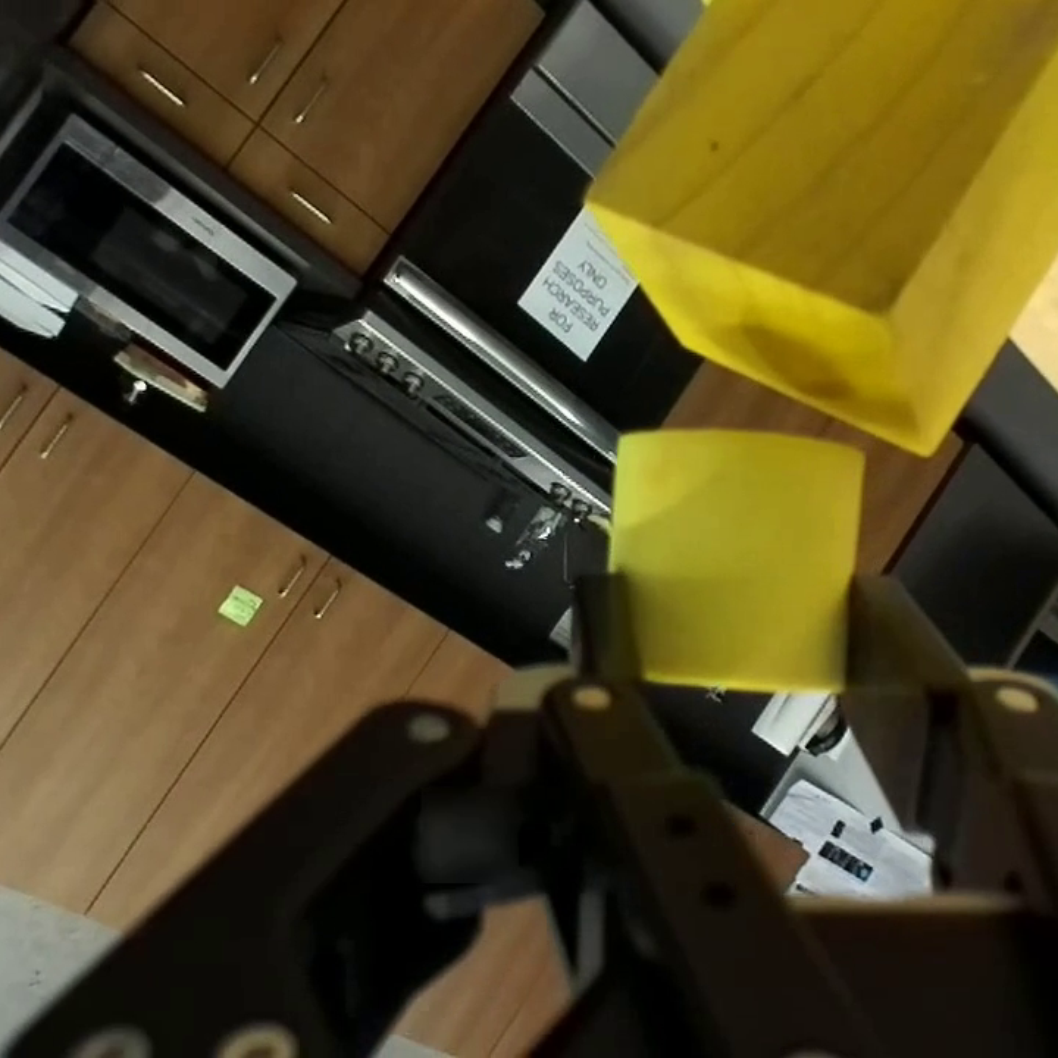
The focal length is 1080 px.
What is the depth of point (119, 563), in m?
2.512
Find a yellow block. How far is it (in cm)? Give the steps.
Pixel: (732, 501)
Edge pixels: (723, 685), (742, 433)
Apparent span = √((742 − 723)² + (685 − 433)²) = 253 px
Physical span ≈ 3.6 cm
Depth = focal length × physical span / apparent span = 1080 × 3.6 / 253 = 15.4 cm
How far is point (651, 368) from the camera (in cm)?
262.1
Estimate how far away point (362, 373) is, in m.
2.629
